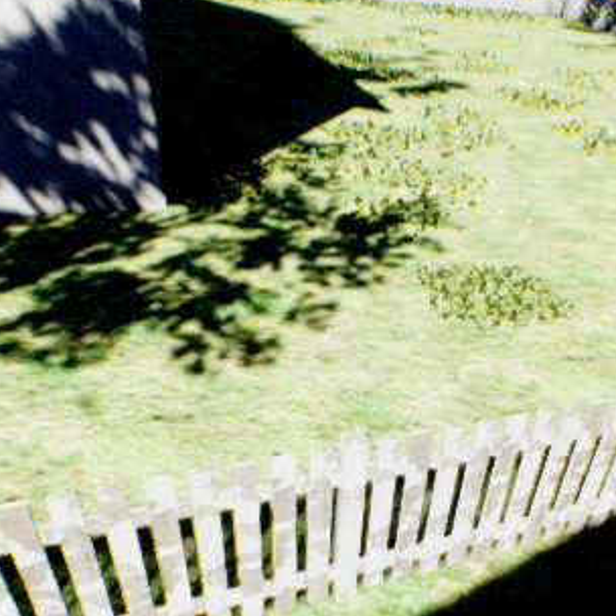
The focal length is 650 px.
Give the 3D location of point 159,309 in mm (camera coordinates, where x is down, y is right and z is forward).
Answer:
(68, -1456, 7011)

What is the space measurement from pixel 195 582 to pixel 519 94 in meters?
15.9

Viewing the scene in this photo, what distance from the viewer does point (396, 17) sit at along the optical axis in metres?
26.6

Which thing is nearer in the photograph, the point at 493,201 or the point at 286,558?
the point at 286,558

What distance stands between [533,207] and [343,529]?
7.90 meters

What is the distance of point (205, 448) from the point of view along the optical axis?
16.9 feet

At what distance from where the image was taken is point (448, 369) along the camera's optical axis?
6.17 m

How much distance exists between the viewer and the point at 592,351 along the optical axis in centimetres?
653

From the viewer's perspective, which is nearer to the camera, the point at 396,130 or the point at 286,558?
the point at 286,558

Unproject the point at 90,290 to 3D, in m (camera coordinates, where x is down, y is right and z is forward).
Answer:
(-0.10, -2.18, 7.29)

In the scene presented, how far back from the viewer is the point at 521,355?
6423 millimetres

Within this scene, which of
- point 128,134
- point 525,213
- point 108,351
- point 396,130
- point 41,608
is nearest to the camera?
point 41,608

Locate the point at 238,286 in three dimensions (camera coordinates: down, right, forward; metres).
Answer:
(-0.18, -0.72, 7.49)

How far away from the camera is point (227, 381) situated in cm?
593

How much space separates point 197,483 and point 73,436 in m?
2.51

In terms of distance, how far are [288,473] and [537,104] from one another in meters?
15.2

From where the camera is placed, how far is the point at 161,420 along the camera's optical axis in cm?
546

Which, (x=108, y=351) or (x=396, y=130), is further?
(x=396, y=130)

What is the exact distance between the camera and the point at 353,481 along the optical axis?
11.1ft

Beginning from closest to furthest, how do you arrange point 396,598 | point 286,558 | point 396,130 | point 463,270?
1. point 286,558
2. point 396,598
3. point 463,270
4. point 396,130

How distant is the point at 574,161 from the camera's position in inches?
489

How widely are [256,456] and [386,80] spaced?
13.9 m

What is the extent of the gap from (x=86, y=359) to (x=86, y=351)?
13cm
